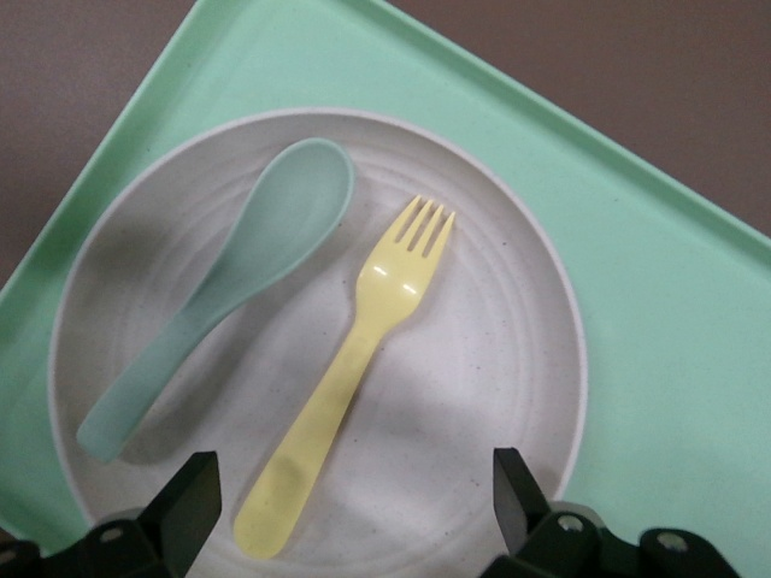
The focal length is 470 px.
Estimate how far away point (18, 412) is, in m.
0.197
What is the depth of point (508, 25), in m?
0.200
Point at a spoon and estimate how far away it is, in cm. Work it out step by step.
Location: (298, 199)
Edge pixels: (110, 460), (337, 146)
Apparent span = √((337 - 110)² + (460 - 146)²) = 387 px
Real span ≈ 14.5 cm
Depth = focal length × real span / apparent span = 470 × 14.5 / 387 = 17.6 cm
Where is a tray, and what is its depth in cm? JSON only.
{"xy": [670, 276], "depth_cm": 19.2}
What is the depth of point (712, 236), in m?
0.191
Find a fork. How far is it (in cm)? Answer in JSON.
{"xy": [398, 271], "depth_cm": 18.2}
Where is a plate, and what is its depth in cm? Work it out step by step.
Location: (480, 373)
Edge pixels: (52, 343), (583, 343)
Apparent span = 583 - 52 = 531 px
Real span ≈ 19.9 cm
Depth = focal length × real span / apparent span = 470 × 19.9 / 531 = 17.6 cm
